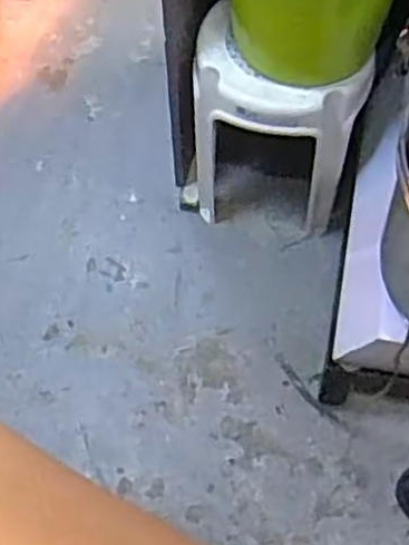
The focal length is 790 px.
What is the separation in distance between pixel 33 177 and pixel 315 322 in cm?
70.6

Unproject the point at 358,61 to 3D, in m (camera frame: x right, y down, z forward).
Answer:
(0.266, -0.364, 1.352)

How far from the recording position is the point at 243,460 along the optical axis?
147.7 cm

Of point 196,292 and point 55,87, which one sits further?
point 55,87

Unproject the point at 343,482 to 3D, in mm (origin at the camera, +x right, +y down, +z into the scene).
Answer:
(248, 372, 1450)

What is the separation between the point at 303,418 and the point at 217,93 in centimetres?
62.2

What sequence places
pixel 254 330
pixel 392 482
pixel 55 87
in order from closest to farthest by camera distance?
pixel 392 482
pixel 254 330
pixel 55 87

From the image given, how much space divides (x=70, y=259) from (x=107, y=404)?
330 mm

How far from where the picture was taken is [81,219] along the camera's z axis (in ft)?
5.631

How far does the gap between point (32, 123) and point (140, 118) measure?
10.32 inches

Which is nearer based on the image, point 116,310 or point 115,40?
point 116,310

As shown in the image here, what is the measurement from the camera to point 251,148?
1.717 meters

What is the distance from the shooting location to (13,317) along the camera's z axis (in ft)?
5.262

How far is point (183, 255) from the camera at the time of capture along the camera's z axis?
1.669m

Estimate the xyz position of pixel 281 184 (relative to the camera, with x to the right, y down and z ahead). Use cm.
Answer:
(16.9, -19.4, 173.3)

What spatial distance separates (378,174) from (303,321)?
348 millimetres

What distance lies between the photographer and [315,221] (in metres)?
1.682

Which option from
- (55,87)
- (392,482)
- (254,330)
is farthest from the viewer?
(55,87)

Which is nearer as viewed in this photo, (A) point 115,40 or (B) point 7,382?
(B) point 7,382

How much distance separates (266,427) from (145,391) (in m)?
0.241

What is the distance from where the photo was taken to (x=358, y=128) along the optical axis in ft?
4.750

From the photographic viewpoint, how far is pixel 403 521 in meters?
1.418

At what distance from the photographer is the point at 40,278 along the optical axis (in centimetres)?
164.9
